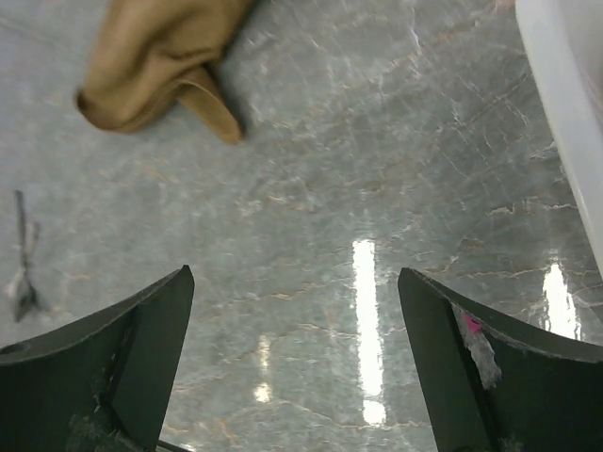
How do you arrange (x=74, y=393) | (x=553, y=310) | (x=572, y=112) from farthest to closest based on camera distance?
1. (x=553, y=310)
2. (x=572, y=112)
3. (x=74, y=393)

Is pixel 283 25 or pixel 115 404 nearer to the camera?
pixel 115 404

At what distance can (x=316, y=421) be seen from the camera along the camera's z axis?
305 millimetres

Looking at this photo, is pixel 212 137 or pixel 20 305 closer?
pixel 212 137

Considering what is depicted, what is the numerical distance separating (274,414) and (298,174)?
8.42 inches

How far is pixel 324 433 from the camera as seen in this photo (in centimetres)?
30.1

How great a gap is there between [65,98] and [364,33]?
45.4cm

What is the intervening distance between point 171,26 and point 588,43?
328 mm

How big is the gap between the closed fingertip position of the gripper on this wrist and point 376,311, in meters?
0.151

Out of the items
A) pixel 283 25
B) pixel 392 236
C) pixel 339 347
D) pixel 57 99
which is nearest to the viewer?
pixel 392 236

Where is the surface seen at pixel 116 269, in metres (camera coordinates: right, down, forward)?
(-0.226, 0.053, 0.452)

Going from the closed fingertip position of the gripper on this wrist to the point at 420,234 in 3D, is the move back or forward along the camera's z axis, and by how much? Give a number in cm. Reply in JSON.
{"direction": "forward", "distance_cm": 11.5}

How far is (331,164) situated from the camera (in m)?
0.302

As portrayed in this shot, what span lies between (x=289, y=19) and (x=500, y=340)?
0.329 m

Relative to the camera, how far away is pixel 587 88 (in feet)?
0.447

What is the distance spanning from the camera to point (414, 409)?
26.4cm

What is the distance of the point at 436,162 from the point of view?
260 millimetres

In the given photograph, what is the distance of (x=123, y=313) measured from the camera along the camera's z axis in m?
0.098

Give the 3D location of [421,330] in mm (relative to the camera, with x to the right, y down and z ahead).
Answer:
(42, 35, 126)

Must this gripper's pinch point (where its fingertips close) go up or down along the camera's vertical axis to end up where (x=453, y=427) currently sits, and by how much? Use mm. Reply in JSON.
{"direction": "down", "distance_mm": 34}

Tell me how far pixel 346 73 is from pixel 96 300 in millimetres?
412

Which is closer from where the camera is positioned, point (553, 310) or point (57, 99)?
point (553, 310)

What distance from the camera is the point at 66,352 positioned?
0.072 m

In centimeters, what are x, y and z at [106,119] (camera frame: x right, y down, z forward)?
(-23.2, -13.0, 43.9)

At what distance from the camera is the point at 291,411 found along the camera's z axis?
0.317 meters

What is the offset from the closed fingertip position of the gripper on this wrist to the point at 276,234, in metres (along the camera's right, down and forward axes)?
(-0.019, -0.014, 0.180)
